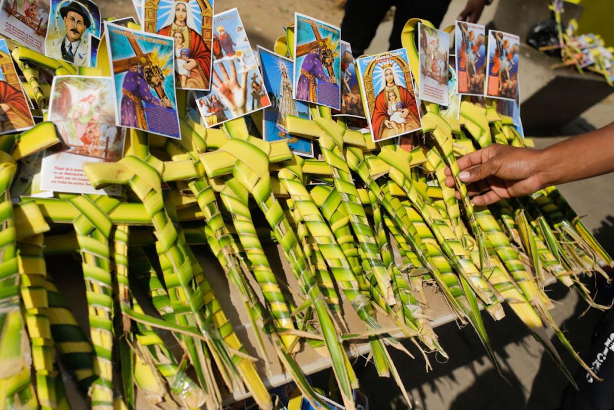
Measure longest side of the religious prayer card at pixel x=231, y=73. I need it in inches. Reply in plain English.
The longest visible dimension of the religious prayer card at pixel x=231, y=73 is 4 in.
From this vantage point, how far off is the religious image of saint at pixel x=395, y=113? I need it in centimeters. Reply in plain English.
The religious image of saint at pixel x=395, y=113 lies at roughly 55 cm from the camera.
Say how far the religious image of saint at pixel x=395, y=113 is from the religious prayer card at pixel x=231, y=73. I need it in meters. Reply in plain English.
The vector from the religious image of saint at pixel x=395, y=113 to the religious prayer card at pixel x=231, y=73 has a length of 0.18 m.
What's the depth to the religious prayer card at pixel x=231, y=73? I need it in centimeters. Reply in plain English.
The religious prayer card at pixel x=231, y=73 lies at roughly 49 cm from the camera.
